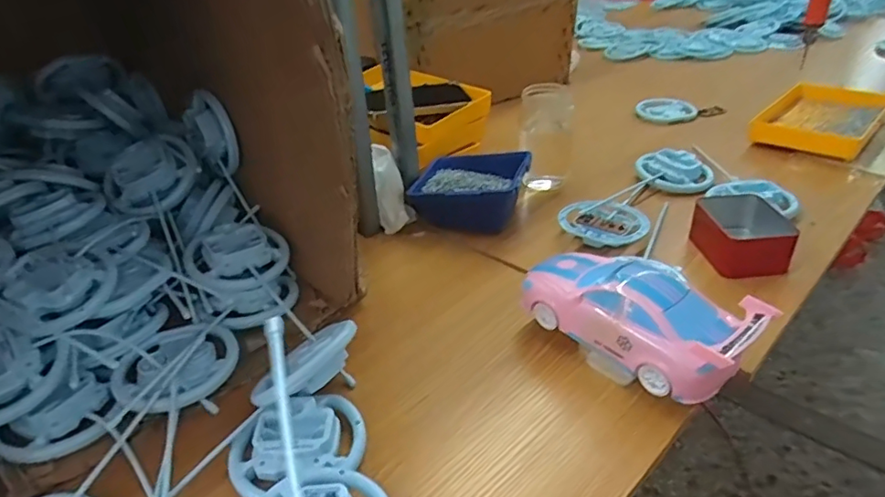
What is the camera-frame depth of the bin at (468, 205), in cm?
73.0
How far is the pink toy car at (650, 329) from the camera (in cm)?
48.1
